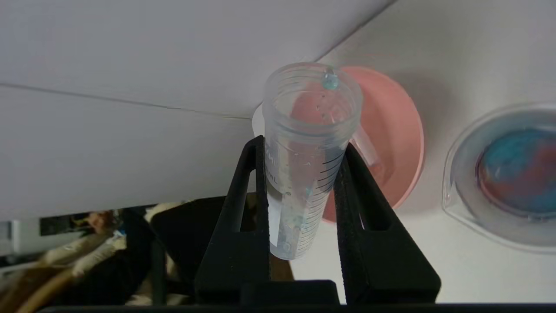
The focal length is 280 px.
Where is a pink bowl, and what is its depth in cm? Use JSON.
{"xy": [391, 120], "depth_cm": 29.1}
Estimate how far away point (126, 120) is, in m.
0.369
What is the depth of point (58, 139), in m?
0.361
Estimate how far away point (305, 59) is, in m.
0.368
